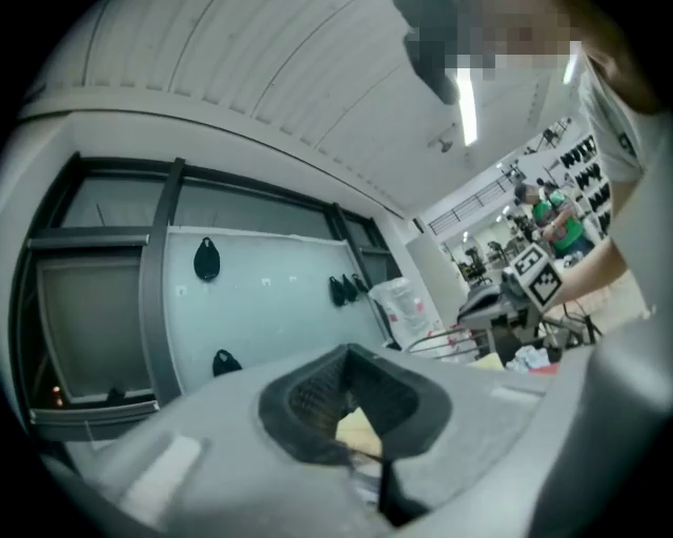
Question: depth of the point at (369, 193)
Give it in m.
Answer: 2.239 metres, roughly.

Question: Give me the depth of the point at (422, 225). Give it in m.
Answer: Somewhere near 6.906 metres.

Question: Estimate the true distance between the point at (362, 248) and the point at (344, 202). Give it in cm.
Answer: Around 70.0 centimetres, point to point.

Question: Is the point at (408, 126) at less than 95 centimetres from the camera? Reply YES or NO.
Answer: NO

